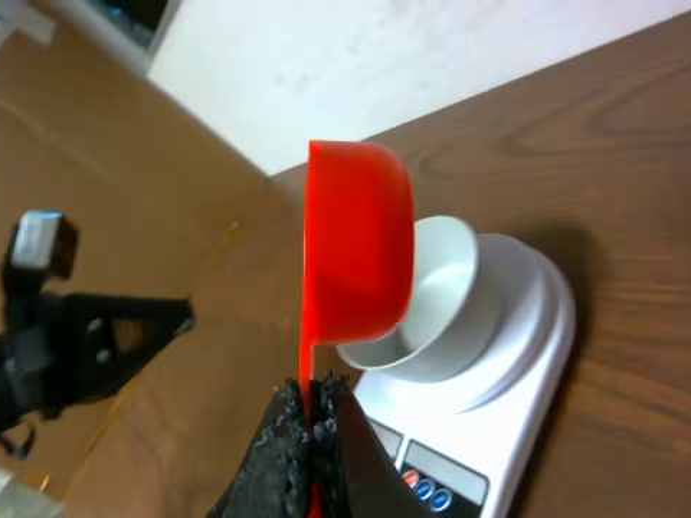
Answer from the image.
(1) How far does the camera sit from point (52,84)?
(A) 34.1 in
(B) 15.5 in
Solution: (A) 34.1 in
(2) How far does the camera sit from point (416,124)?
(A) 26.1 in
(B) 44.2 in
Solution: (A) 26.1 in
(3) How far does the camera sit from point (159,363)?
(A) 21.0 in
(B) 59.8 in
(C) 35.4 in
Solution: (C) 35.4 in
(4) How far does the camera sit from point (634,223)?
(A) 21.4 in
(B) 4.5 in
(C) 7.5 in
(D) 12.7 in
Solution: (D) 12.7 in
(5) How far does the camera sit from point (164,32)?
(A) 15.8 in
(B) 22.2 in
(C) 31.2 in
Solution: (C) 31.2 in
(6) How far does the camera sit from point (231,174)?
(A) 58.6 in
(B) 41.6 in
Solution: (B) 41.6 in
